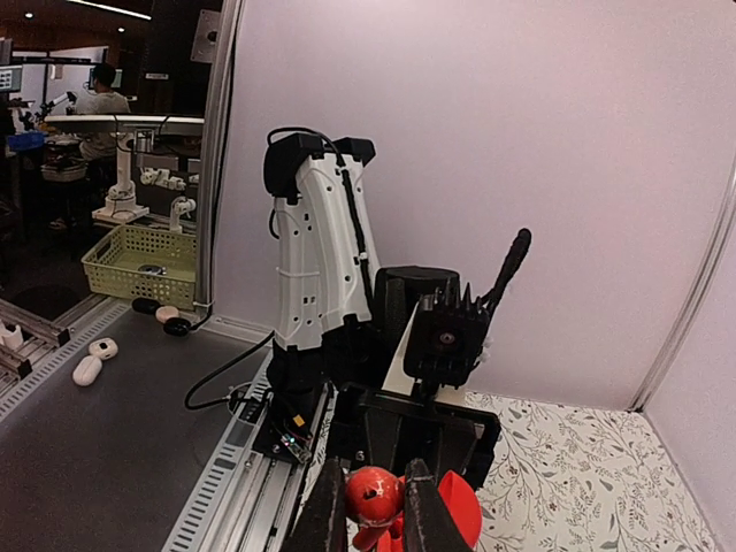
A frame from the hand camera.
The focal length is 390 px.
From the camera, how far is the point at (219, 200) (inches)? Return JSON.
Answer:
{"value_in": 27.4}
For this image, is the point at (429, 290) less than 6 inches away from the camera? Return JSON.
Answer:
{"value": false}
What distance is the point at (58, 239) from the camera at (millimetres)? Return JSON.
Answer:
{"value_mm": 2620}
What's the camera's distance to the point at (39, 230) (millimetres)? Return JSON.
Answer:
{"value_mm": 2603}
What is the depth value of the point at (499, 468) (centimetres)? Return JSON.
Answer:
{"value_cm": 54.3}
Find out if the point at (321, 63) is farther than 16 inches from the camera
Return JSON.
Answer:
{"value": true}
